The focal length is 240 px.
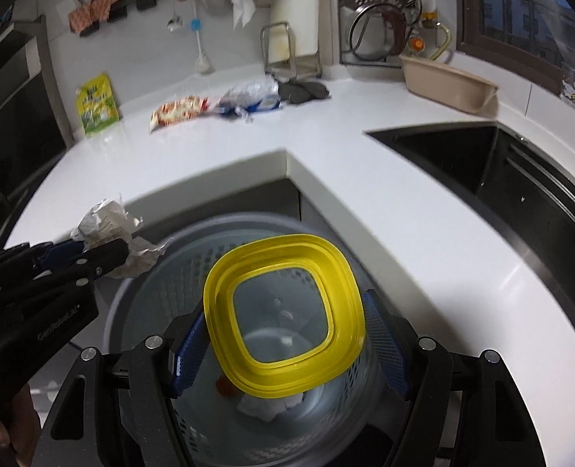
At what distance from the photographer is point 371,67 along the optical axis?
0.50 meters

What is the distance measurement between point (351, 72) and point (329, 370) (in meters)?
0.65

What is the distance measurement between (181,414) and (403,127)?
44.5cm

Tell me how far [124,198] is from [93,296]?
0.16 m

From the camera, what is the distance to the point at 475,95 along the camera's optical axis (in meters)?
0.30

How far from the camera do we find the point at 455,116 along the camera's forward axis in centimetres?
33.0

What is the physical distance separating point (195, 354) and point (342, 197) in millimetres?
141

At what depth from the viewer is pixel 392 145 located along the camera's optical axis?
0.762 ft

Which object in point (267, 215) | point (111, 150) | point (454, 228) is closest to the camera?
point (454, 228)

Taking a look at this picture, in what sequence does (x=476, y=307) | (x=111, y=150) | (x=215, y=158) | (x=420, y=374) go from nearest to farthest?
(x=420, y=374)
(x=476, y=307)
(x=215, y=158)
(x=111, y=150)

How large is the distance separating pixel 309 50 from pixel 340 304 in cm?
53.9

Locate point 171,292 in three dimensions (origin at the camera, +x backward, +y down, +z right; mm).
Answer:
(-270, 72, -144)

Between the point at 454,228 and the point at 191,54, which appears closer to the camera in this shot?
the point at 454,228

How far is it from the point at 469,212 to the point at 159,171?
11.88 inches

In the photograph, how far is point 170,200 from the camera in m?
0.22

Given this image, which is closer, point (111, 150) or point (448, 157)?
point (448, 157)

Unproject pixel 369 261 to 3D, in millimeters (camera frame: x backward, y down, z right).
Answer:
(-165, 20, 58)

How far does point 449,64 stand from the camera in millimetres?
442

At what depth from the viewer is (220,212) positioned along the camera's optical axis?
271 millimetres

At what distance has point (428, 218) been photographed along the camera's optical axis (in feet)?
0.50

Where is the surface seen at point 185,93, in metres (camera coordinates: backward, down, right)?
(-0.589, -0.416, -0.302)

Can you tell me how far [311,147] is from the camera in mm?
235

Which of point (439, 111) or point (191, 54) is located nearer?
point (439, 111)
